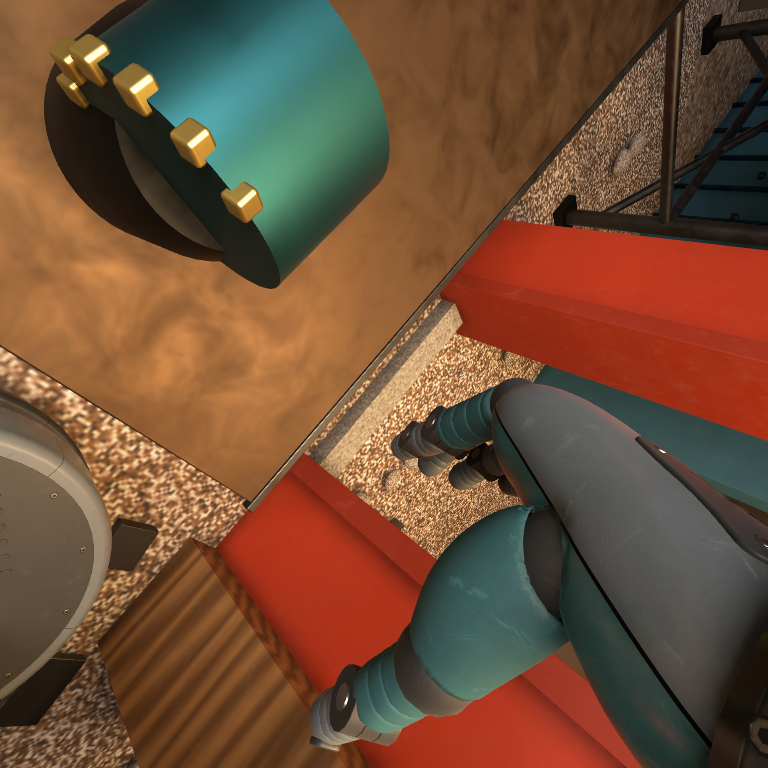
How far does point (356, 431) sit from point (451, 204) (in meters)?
0.695

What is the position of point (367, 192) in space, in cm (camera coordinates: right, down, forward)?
(-1.0, -11.1, 25.7)

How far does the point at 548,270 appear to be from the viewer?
1.100 m

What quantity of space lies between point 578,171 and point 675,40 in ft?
1.823

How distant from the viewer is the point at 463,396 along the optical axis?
4.986ft

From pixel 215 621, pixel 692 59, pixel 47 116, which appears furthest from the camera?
pixel 692 59

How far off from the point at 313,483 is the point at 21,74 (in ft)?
2.640

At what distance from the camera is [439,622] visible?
0.324 ft

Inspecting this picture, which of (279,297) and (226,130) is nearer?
(226,130)

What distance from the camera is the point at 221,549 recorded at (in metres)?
1.012

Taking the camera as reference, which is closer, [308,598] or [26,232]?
[26,232]

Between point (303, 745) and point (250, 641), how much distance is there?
0.612ft

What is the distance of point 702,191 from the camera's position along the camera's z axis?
2067mm

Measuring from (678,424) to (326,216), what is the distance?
165.5 cm

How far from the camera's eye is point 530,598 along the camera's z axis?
87 millimetres

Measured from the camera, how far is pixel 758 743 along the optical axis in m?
0.048

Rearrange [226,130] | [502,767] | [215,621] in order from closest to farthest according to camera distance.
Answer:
[226,130] → [502,767] → [215,621]

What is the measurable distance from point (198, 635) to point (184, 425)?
1.969 feet

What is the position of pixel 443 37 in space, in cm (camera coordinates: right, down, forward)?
(6.2, -35.9, 46.1)

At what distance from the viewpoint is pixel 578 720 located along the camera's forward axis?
22.18 inches

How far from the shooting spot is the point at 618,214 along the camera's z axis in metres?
1.402

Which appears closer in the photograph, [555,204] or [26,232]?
[26,232]

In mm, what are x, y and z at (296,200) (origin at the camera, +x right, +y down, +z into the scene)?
(-41, -85, 206)
